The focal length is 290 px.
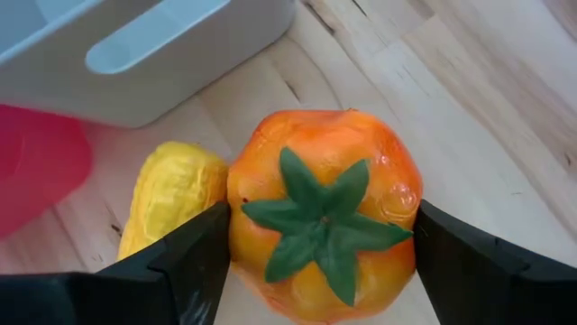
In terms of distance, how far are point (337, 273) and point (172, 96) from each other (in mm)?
110

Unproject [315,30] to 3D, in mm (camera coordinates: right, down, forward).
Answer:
(12, -68, 148)

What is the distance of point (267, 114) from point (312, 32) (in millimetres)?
47

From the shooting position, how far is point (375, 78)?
14.4cm

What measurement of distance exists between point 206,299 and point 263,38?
11.6cm

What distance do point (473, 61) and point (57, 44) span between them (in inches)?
6.66

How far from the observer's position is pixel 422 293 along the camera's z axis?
0.137m

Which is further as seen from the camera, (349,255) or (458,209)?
(458,209)

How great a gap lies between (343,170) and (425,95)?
0.085 meters

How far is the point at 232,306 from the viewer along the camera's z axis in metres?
0.139

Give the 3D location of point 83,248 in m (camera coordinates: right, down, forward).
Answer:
(-0.104, 0.042, 0.144)

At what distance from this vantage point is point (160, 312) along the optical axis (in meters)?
0.056

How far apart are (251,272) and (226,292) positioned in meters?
0.061

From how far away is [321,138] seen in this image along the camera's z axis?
0.089 meters

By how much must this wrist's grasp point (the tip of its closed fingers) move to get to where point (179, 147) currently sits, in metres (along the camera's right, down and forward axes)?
(-0.054, -0.025, 0.003)

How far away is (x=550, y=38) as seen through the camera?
142 mm

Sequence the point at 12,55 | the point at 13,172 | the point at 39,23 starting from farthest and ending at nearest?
the point at 39,23, the point at 13,172, the point at 12,55

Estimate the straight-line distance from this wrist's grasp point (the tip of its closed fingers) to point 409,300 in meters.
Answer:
0.069

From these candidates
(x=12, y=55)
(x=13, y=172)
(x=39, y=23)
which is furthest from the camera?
(x=39, y=23)

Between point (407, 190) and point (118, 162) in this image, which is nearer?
point (407, 190)

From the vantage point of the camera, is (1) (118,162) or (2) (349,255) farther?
(1) (118,162)

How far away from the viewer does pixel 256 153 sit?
0.308 feet

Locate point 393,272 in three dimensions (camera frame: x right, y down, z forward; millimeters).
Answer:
(30, 32, 87)

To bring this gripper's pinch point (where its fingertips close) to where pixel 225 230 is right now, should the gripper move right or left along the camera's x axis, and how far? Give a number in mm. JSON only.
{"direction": "left", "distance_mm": 31}

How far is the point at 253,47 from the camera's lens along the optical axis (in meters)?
0.143

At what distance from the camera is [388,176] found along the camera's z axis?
86mm

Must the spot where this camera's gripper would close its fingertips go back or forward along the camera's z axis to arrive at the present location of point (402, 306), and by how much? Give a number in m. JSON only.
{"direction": "forward", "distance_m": 0.027}
